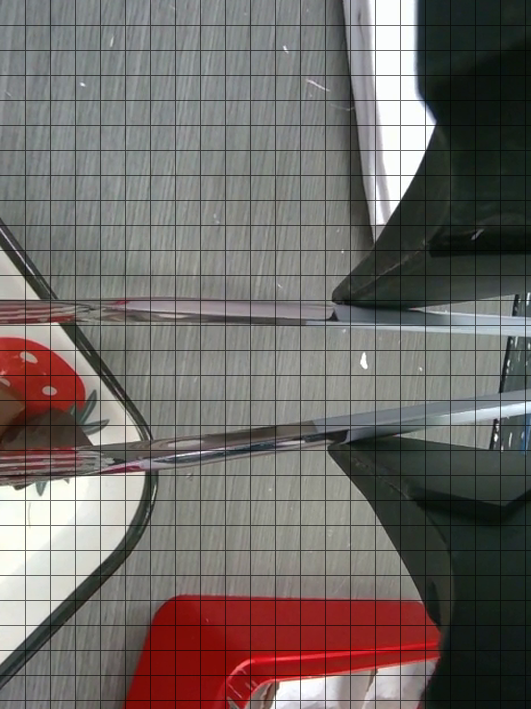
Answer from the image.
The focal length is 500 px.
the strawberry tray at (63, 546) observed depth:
7.3 inches.
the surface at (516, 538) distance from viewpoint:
2.3 inches.
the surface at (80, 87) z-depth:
7.2 inches.
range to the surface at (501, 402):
5.9 inches.
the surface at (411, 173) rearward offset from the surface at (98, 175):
3.4 inches.
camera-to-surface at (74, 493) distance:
7.5 inches.
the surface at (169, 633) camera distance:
8.3 inches.
